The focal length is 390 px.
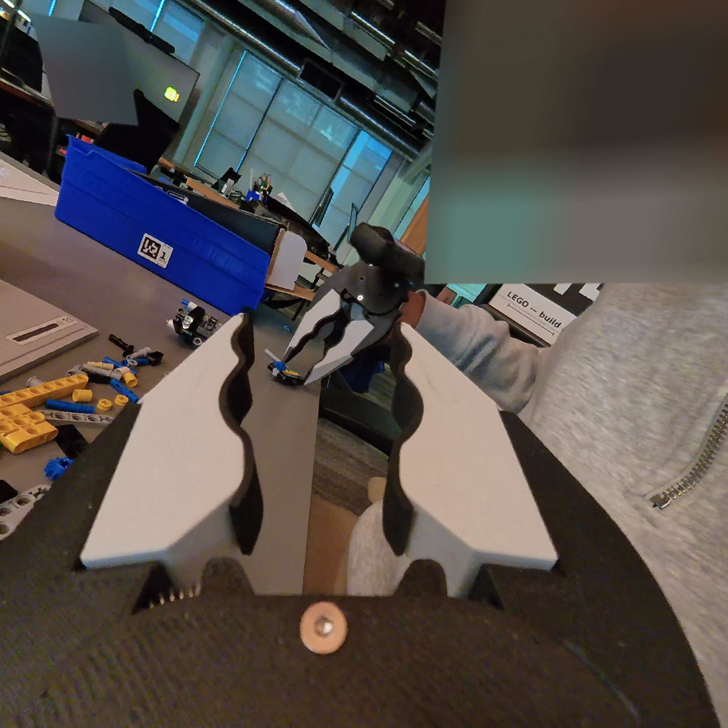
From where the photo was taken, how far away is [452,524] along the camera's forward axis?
0.225 ft

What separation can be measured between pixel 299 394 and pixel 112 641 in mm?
386

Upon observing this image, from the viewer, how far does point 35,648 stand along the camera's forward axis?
48 mm

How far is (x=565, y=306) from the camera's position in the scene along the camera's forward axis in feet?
2.558

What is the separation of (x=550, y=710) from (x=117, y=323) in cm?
38.3

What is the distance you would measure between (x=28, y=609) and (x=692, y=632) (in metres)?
0.202

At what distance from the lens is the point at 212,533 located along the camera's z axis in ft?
0.213

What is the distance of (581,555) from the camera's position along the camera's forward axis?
6.6cm

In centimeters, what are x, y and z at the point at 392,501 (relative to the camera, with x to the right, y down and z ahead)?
(0.5, 2.7, 7.9)

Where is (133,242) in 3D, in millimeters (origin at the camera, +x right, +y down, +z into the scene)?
(-306, -161, 491)

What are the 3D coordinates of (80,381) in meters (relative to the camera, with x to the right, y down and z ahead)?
(-0.174, 0.010, 0.225)

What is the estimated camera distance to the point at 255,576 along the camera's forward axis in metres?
0.192

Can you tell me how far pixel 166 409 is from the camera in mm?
87

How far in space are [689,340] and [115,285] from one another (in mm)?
482

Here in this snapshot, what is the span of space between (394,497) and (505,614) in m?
0.027

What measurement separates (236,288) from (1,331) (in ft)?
1.012

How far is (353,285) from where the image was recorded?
44.2cm

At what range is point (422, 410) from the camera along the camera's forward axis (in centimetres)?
9.5
